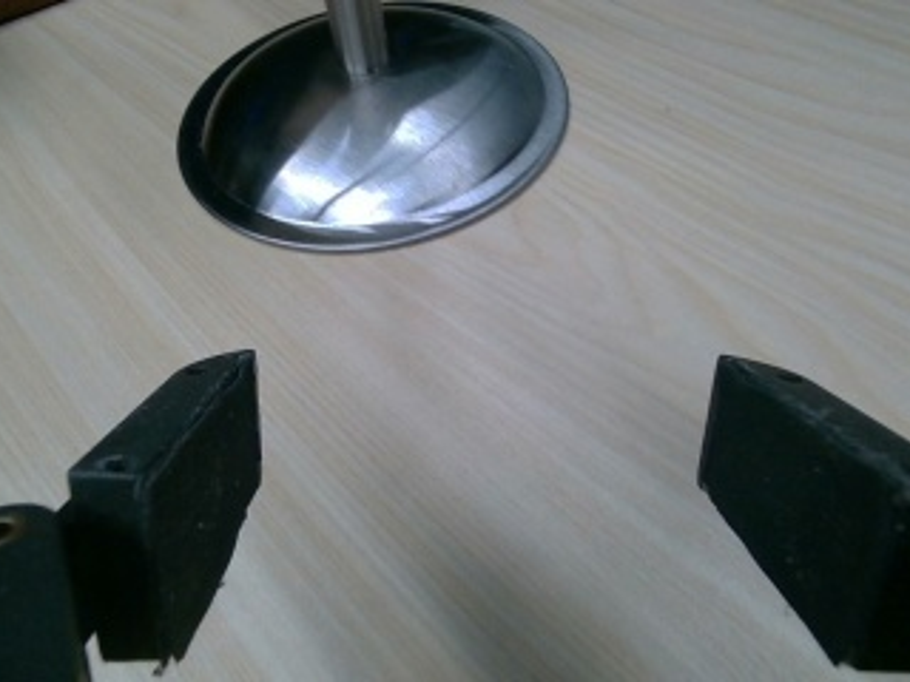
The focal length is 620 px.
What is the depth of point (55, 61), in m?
0.28
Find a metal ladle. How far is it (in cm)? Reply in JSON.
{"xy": [373, 126], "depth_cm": 22.1}
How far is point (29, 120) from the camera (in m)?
0.26
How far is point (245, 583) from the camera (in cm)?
14.5
